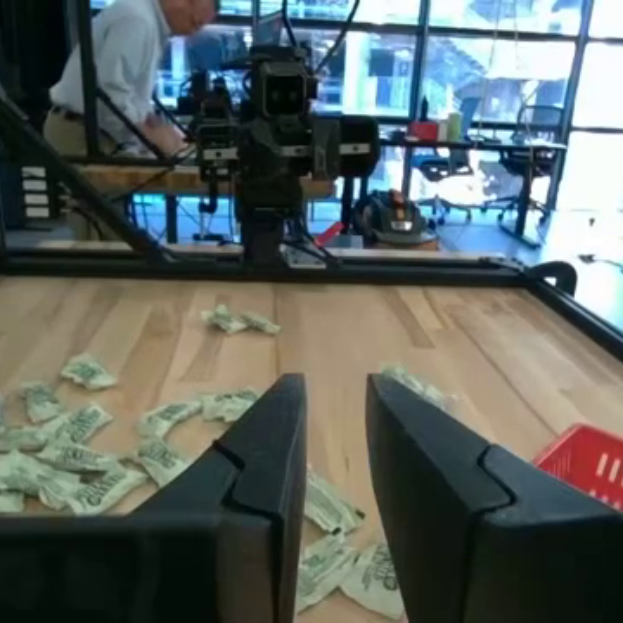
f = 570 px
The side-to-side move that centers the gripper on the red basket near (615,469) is 0.179 m to the right.
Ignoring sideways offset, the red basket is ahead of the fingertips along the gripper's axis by 0.181 m.
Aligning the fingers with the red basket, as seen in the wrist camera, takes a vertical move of 0.149 m down.
